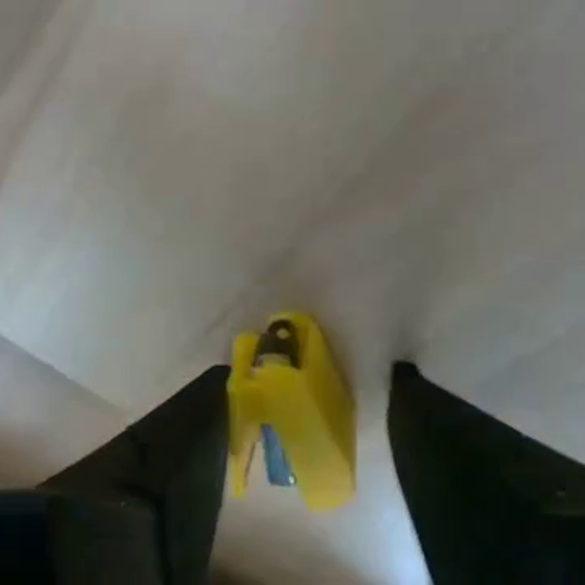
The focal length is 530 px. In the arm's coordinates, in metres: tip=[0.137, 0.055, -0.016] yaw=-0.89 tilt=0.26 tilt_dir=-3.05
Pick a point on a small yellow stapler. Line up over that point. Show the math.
Small yellow stapler: pixel (290, 408)
Going straight down, the gripper lands at: (307, 389)
Error right in the picture ≈ -0.002 m
Error up in the picture ≈ 0.010 m (as if seen from straight overhead; perspective puts the point's pixel below the landing spot)
Picture right, in the arm's axes = (cos(yaw), sin(yaw)) = (cos(-0.89), sin(-0.89)) = (0.629, -0.777)
Picture up, in the arm's axes = (-sin(yaw), cos(yaw)) = (0.777, 0.629)
Move = error right × picture right + error up × picture up = -0.002 × (0.629, -0.777) + 0.010 × (0.777, 0.629) = (0.007, 0.008) m
New position = tip + move = (0.137, 0.055) + (0.007, 0.008) = (0.144, 0.063) m
Distance to move = √(0.007² + 0.008²) = 0.011 m
Lined up before the move (within 0.02 m)? 0.011 < 0.02, so yes
